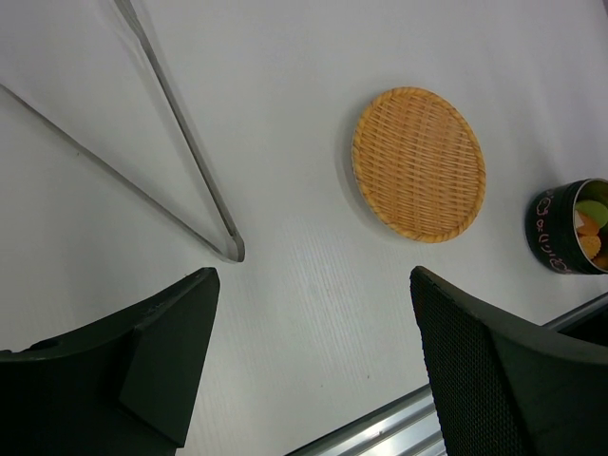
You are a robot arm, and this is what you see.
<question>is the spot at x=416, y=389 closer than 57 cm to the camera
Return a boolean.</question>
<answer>True</answer>
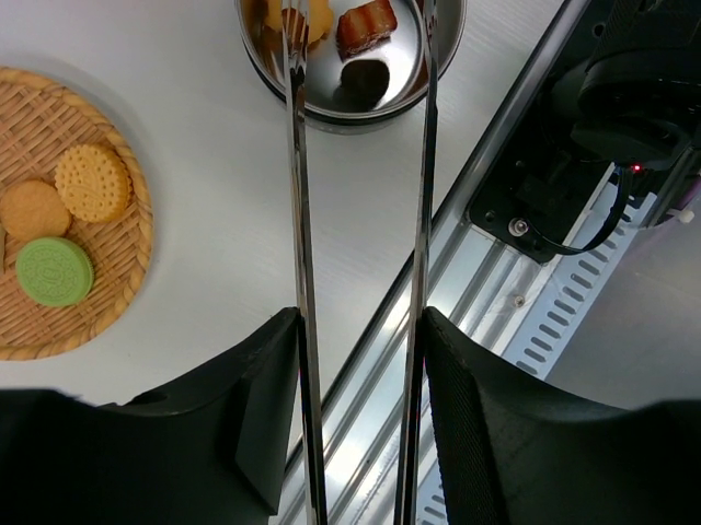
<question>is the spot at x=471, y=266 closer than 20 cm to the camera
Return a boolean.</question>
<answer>False</answer>
